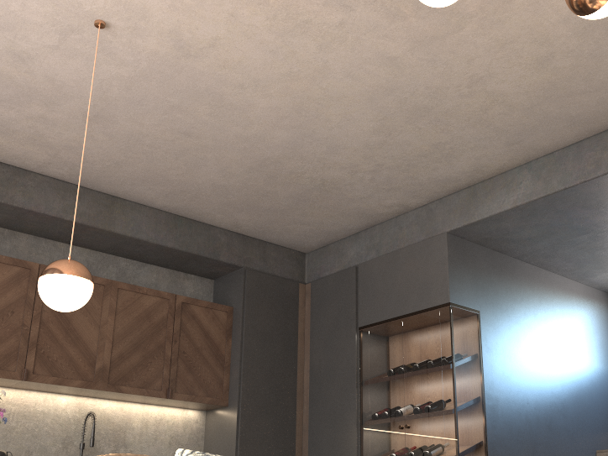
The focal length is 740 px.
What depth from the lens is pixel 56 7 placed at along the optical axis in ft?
12.6

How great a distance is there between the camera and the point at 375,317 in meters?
6.04

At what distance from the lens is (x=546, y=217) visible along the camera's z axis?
17.6 ft

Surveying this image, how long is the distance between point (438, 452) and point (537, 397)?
1.14 metres

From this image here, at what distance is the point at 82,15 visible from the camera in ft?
12.7

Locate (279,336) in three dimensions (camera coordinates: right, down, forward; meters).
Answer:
(-0.22, 0.96, 6.51)

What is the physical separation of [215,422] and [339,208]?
2.10 meters

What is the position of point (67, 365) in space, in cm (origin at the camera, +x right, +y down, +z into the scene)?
(-172, 101, 542)

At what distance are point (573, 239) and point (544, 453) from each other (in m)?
1.70

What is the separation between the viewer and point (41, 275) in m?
3.32

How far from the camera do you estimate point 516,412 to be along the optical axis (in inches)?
220

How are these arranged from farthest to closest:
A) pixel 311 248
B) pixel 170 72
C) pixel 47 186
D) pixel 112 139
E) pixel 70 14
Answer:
pixel 311 248
pixel 47 186
pixel 112 139
pixel 170 72
pixel 70 14

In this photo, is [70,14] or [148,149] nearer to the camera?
[70,14]

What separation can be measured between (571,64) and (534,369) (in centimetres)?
274

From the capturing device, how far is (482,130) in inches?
190

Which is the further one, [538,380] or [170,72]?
[538,380]

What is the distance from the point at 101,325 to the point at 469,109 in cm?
315

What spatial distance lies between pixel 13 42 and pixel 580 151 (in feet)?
11.6

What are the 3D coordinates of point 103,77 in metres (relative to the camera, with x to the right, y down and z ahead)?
(-1.16, -0.87, 4.39)

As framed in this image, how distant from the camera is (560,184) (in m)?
4.96

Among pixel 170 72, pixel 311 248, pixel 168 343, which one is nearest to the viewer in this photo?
pixel 170 72

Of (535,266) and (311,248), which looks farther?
(311,248)

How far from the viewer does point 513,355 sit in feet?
18.9
